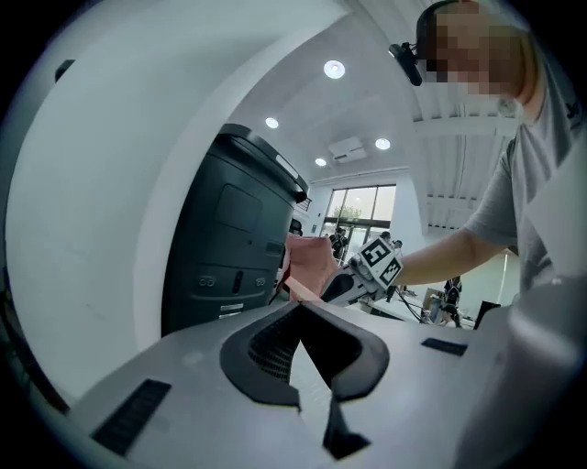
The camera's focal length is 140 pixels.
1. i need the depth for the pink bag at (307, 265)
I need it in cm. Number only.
111
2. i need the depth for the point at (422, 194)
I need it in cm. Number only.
208
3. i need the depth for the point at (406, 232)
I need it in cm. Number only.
400
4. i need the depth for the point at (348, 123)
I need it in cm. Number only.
388
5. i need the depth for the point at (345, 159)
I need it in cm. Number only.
555
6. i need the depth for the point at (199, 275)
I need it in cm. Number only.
34
